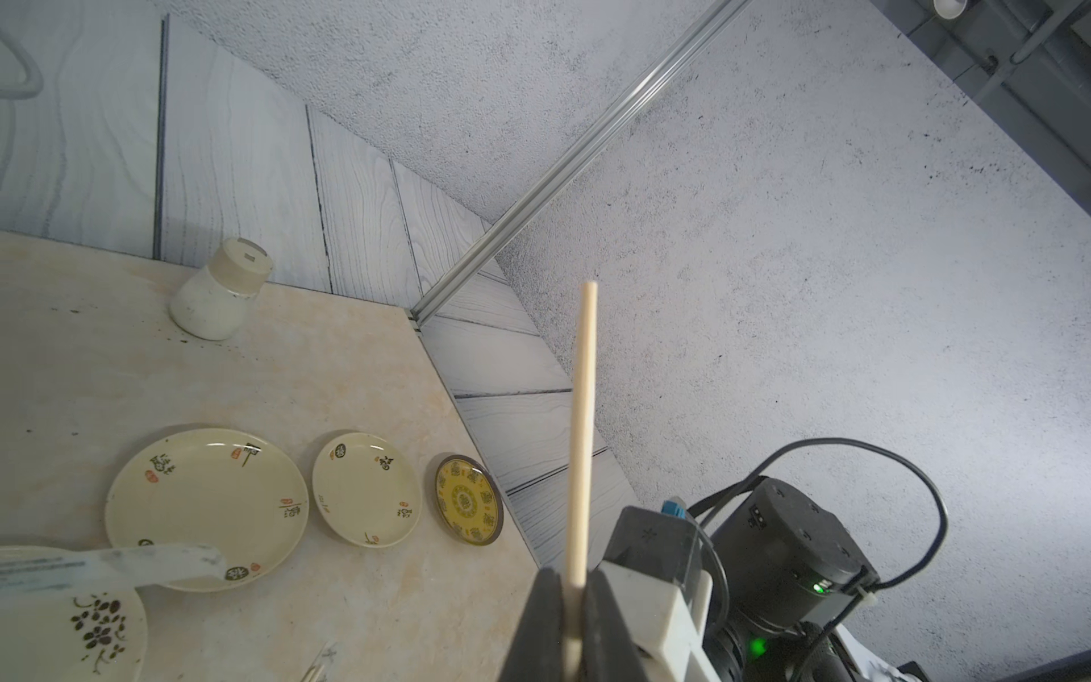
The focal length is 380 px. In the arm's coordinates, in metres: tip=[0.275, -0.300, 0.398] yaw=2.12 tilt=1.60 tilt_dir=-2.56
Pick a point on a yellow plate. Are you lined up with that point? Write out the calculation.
Yellow plate: at (213, 489)
Spot straight below the gripper: below the picture
Offset right in the picture ≈ -0.082 m
Offset up in the picture ≈ 0.221 m
Picture right, in the arm's axes = (cos(yaw), sin(yaw)) = (cos(2.12), sin(2.12)) = (-0.522, 0.853)
Picture up, in the arm's axes = (-sin(yaw), cos(yaw)) = (-0.853, -0.522)
Move = offset right · picture right + offset up · picture up = -0.082 · (-0.522, 0.853) + 0.221 · (-0.853, -0.522) = (-0.146, -0.185) m
Goal = tip + move = (0.275, -0.300) + (-0.146, -0.185) = (0.129, -0.485) m
Length of the move = √((-0.146)² + (-0.185)²) = 0.236 m
Lined up (within 0.02 m)? 0.236 ≥ 0.02, so no
